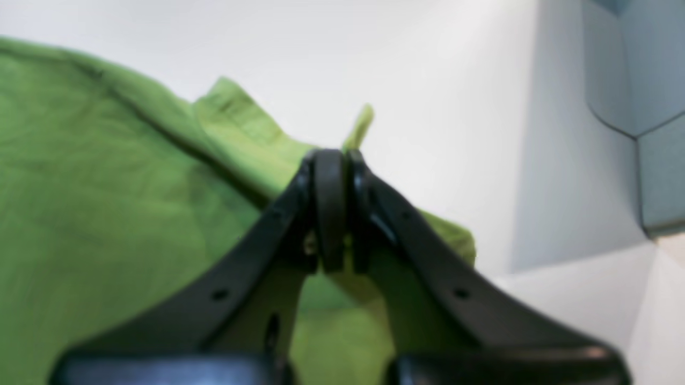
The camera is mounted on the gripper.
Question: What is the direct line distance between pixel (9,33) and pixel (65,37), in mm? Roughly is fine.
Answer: 35 mm

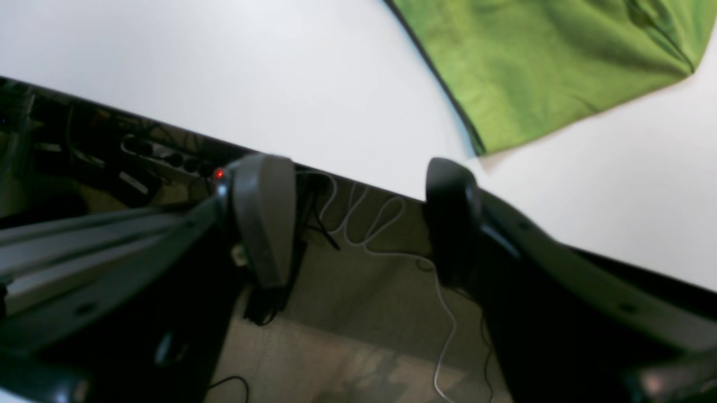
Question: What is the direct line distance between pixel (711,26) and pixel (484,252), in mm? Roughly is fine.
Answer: 218 mm

